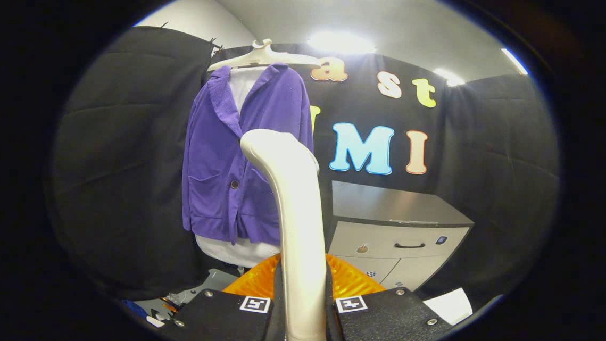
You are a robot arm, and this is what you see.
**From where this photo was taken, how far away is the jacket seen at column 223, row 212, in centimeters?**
41.7cm

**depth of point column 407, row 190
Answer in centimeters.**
90.5cm

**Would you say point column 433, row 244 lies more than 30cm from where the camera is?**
yep

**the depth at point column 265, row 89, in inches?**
15.5in

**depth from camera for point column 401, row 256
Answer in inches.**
16.2in

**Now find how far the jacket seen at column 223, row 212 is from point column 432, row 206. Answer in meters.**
0.665m

